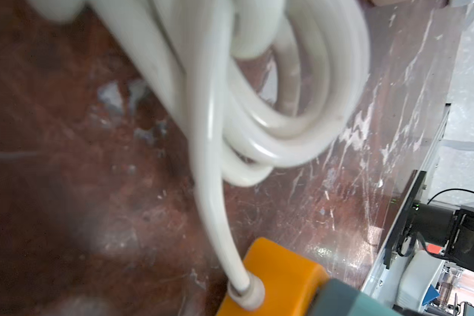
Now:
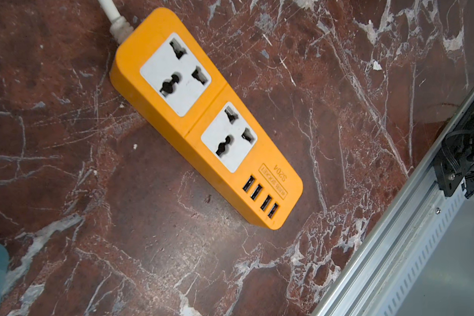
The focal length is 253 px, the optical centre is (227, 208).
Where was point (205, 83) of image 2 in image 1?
out of view
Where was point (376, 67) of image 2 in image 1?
[380, 184]
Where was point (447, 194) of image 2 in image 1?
[387, 267]
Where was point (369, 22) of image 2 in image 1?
[386, 145]
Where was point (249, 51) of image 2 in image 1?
[312, 215]
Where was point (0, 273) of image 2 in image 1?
out of view
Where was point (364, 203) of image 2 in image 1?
hidden
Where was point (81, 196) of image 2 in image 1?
out of view
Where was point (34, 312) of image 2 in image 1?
out of view
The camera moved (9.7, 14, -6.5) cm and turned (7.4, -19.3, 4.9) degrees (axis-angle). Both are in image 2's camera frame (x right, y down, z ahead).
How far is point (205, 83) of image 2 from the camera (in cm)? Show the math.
Same point in image 1: out of view, so can't triangulate
Depth ≈ 16.5 cm
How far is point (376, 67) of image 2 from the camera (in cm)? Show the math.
Same point in image 1: (380, 184)
Lens distortion: small, but non-square pixels can throw off triangulation
Depth ≈ 29.0 cm
